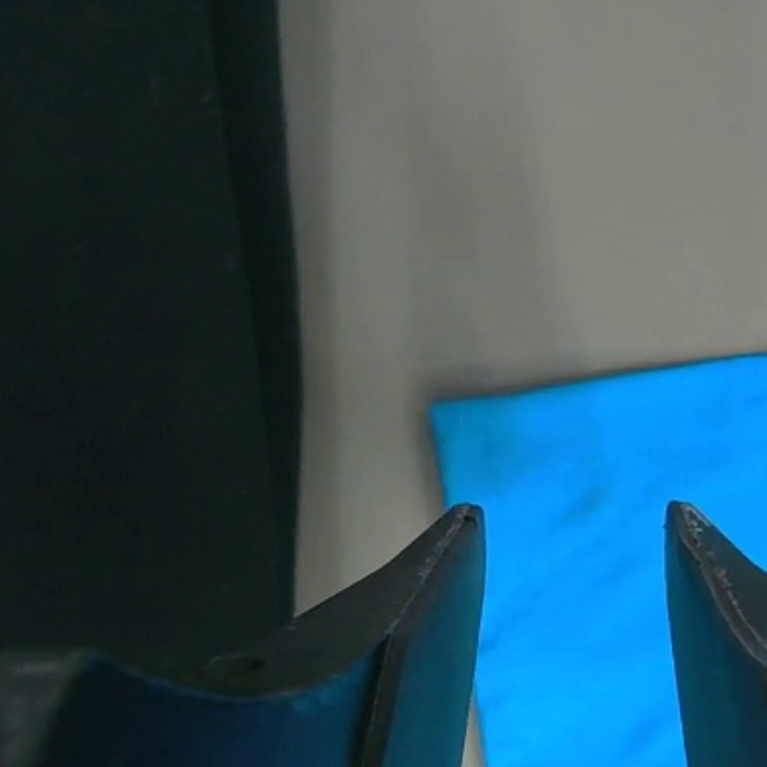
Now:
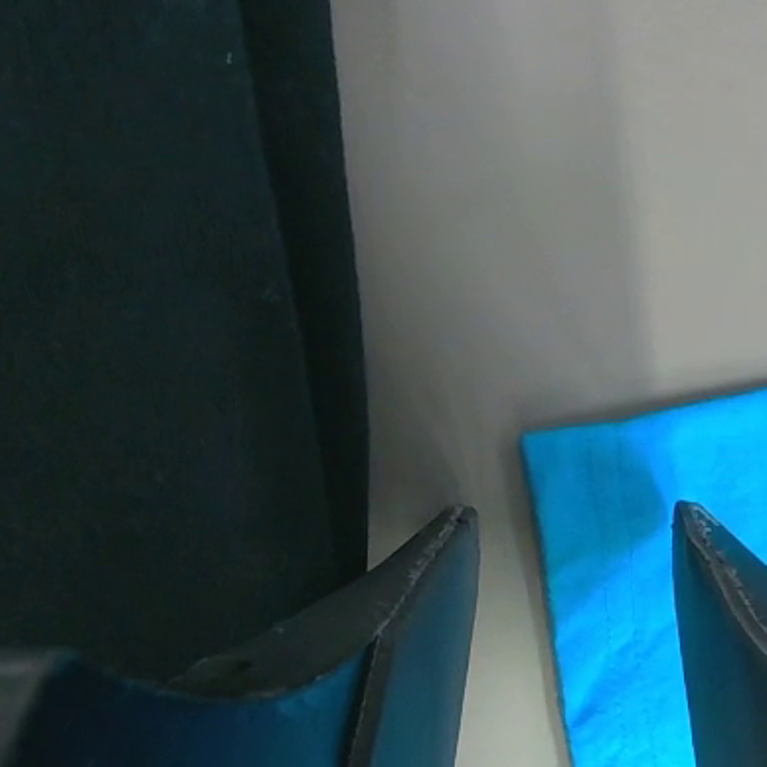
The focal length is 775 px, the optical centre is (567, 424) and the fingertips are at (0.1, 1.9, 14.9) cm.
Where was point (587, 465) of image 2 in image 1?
[486, 433]
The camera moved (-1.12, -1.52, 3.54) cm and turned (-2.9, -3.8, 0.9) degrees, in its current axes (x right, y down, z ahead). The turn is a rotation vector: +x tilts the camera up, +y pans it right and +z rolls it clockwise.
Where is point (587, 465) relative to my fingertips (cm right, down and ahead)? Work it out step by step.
Same point in image 1: (486, 433)
Lens distortion: small
Without the rotation = (486, 433) rotated by (2.9, 3.8, -0.9) degrees = (537, 395)
Parallax in y = 395 - 465 = -70 px
Pixels from centre = 395 - 424 = -29 px
Depth = (focal length * move down - pixels from centre * move ahead) / parallax = (775 * (-1.52) - (-29) * 3.54) / (-70) = (-1178 - (-102.66)) / (-70) = -1075.34 / (-70) = 15.4 cm
Right of the camera = (x - centre x) * depth / focal length = (587 - 567) * 15.4 / 775 = 0.4 cm
Down from the camera = (y - centre y) * depth / focal length = (465 - 424) * 15.4 / 775 = 0.8 cm
From the fingertips = (right, down, depth) - fingertips = (0.4, 0.8, 15.4) - (0.1, 1.9, 14.9) = (0.3, -1.1, 0.5) cm
Between the fingers? maybe
